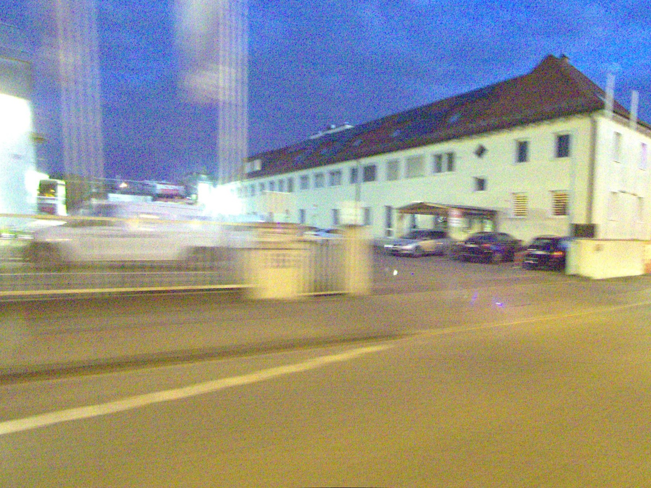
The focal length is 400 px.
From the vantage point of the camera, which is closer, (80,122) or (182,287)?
(80,122)

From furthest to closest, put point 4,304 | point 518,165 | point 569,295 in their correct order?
1. point 518,165
2. point 569,295
3. point 4,304

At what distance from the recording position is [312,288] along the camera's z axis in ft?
28.5

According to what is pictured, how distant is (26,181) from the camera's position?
27.7 meters

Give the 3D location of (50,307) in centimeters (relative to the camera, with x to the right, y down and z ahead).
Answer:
(-429, 96, 649)

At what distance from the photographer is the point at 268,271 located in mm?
7929

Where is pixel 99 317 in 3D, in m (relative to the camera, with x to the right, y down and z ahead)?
(-3.53, 1.11, 6.47)

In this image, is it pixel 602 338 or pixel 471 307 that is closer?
pixel 602 338

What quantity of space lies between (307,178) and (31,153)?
2252cm

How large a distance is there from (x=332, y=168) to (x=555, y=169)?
67.9 ft

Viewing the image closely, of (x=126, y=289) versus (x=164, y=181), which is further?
(x=164, y=181)

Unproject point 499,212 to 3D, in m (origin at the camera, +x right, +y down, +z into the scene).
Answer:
(10.35, -1.83, 23.32)

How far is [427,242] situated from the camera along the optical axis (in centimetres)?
2204

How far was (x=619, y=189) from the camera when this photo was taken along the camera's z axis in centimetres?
2074

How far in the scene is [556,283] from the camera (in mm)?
12481

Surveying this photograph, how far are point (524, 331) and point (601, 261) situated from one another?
10.1 meters

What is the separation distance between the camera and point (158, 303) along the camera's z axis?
7104 millimetres

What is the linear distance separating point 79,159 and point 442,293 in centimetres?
798

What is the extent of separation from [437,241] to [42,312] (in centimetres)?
1942

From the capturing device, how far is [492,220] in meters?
23.4

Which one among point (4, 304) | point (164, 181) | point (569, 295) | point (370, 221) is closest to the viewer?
point (4, 304)

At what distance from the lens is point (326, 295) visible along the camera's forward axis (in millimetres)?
9003

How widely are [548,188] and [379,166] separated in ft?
45.5
